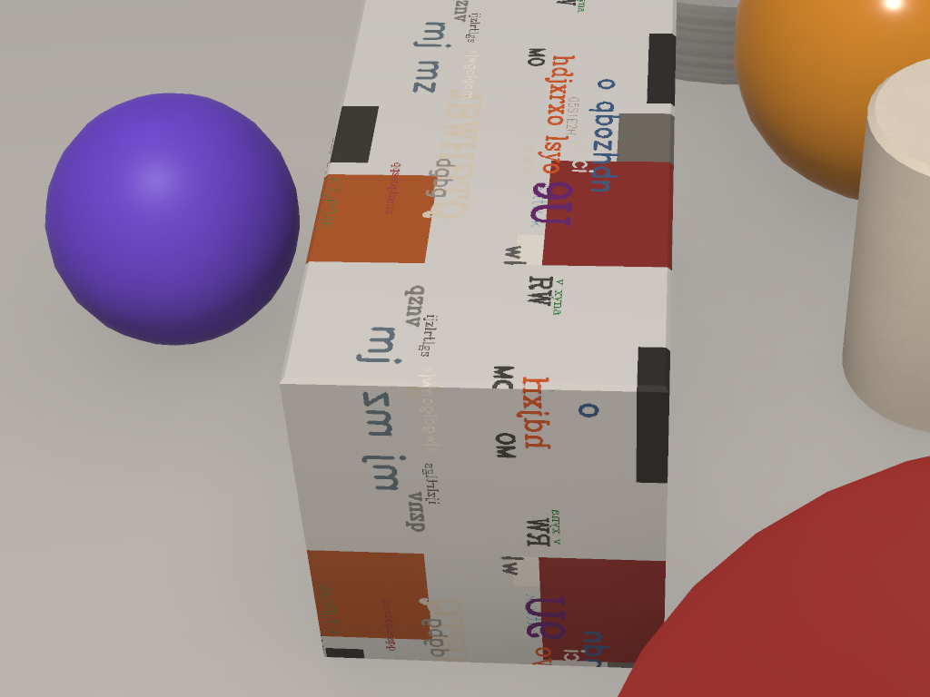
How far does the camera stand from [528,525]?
363 mm

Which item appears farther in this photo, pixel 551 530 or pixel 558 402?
pixel 551 530

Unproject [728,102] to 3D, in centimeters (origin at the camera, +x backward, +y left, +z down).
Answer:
(-52.1, -6.8, -6.4)

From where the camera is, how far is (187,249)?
427 millimetres

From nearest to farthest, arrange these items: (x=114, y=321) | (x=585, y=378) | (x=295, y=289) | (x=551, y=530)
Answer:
(x=585, y=378), (x=551, y=530), (x=114, y=321), (x=295, y=289)

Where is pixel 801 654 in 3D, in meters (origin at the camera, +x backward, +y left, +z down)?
(-0.374, -0.063, 0.057)

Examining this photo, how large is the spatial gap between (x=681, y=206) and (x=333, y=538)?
0.160 m

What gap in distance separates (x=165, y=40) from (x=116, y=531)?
181 millimetres

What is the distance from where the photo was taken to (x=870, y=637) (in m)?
0.379

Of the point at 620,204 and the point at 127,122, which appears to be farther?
the point at 127,122

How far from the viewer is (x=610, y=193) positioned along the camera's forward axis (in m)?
0.375

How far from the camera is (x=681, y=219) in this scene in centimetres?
48.8

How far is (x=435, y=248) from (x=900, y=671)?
0.118m

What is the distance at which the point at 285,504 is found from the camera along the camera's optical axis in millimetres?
426

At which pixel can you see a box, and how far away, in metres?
(490, 336), 0.348 metres

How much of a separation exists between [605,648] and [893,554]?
0.192 feet

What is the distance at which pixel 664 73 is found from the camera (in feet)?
1.316

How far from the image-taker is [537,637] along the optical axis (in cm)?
38.5
